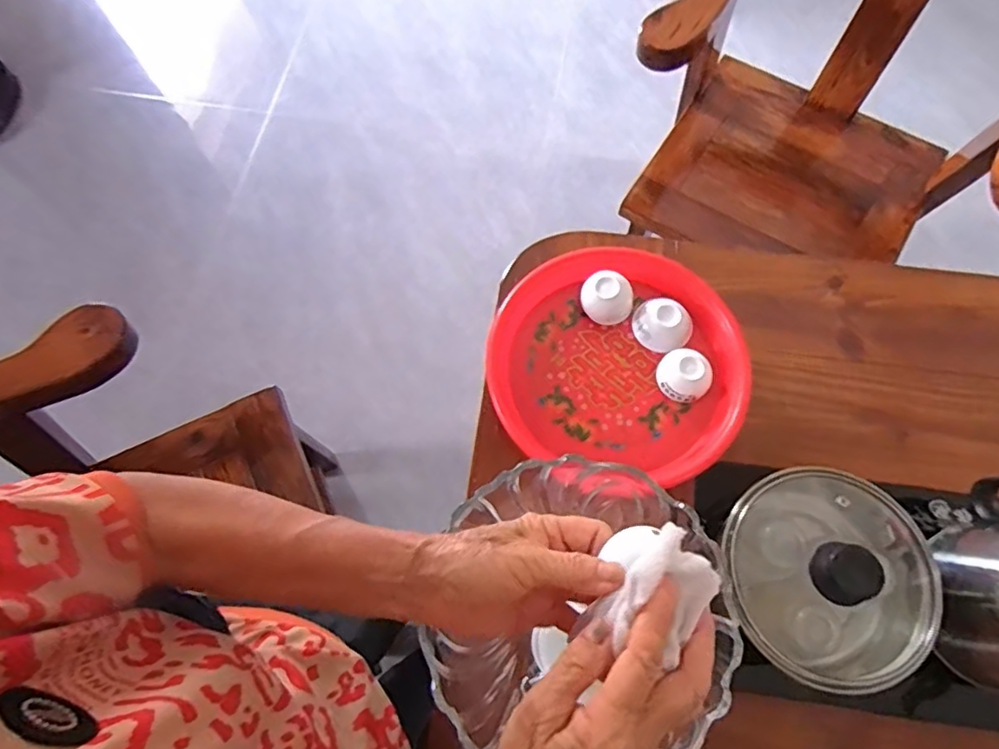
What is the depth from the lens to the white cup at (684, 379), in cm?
58.5
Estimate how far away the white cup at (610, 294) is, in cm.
61.5
